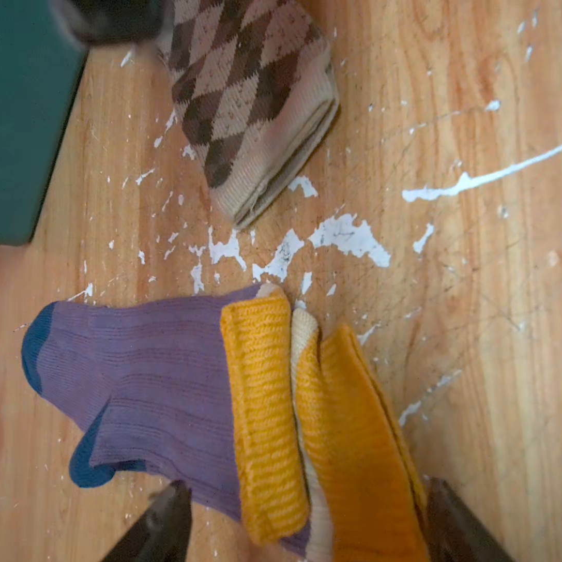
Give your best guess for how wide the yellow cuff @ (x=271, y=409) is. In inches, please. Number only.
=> 0.9
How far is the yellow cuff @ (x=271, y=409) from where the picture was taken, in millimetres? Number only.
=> 125
